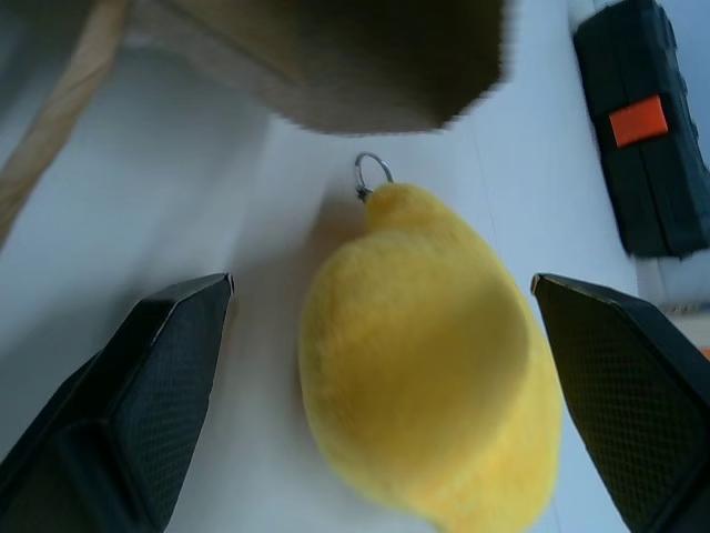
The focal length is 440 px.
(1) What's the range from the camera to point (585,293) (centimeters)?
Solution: 8.2
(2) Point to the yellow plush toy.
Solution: (433,368)
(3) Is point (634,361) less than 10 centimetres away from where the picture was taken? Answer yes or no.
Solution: yes
